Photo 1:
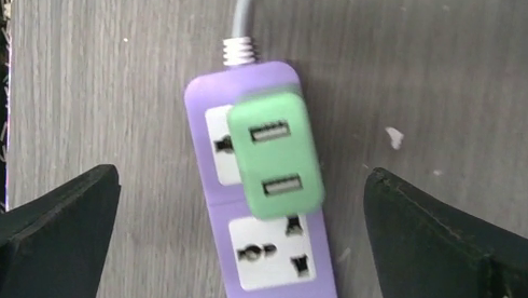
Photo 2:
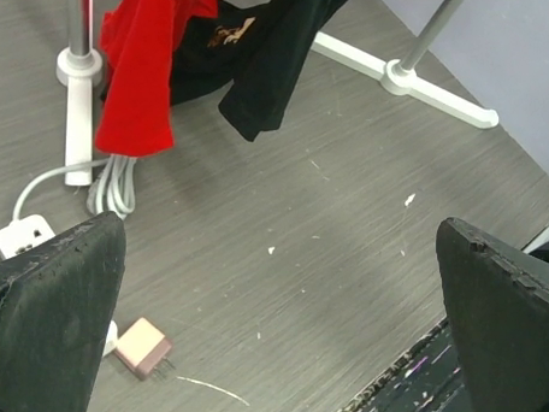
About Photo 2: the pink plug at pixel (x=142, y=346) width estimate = 44 millimetres
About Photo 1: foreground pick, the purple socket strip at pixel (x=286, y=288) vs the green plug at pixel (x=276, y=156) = the green plug
